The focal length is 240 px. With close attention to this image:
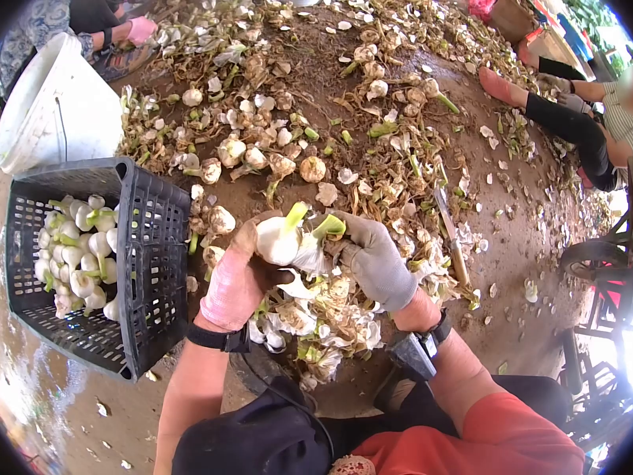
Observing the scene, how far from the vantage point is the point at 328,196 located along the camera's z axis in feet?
1.56

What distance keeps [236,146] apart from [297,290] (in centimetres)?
28.6

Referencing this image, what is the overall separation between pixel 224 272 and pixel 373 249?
0.16 m

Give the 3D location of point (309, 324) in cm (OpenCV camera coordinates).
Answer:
(-1.2, 15.2, 40.6)

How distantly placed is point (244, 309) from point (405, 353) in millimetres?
189

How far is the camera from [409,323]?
266 mm

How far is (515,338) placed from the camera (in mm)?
579

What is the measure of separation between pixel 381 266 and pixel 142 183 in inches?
12.48

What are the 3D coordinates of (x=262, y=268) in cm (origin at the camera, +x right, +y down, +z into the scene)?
(-6.8, 3.9, 29.9)

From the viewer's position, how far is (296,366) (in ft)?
1.48

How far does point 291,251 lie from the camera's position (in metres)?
0.27

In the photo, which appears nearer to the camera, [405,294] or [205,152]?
[405,294]

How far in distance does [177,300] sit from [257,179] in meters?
0.29

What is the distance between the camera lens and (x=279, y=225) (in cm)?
25.9

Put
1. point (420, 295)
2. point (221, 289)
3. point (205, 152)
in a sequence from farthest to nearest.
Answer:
point (205, 152) → point (420, 295) → point (221, 289)

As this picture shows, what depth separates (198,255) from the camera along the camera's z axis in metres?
0.44

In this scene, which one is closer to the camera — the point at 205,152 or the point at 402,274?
the point at 402,274

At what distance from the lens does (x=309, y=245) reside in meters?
0.27

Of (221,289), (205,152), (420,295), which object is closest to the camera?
(221,289)

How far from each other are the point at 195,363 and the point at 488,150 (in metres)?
0.85

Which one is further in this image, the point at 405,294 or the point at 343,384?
the point at 343,384

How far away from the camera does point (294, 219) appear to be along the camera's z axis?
0.23 metres

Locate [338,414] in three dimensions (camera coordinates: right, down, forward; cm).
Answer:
(5.4, 43.5, 47.8)
